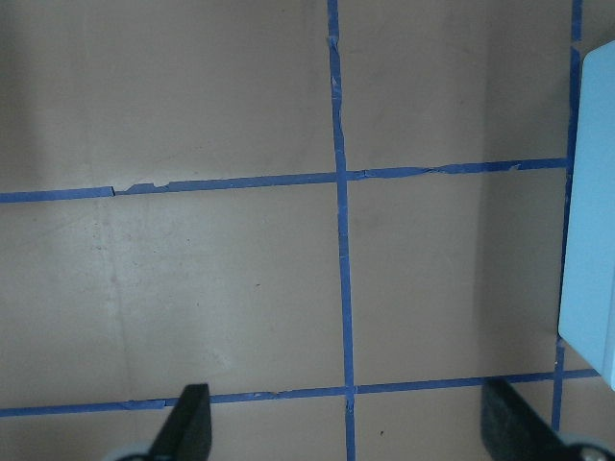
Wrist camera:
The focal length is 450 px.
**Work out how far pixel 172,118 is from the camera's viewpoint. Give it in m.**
0.440 m

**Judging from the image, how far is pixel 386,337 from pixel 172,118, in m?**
0.320 m

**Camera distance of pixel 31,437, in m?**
0.505 m

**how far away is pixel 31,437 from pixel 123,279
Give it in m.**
0.223 m

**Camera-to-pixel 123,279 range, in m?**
0.471 m

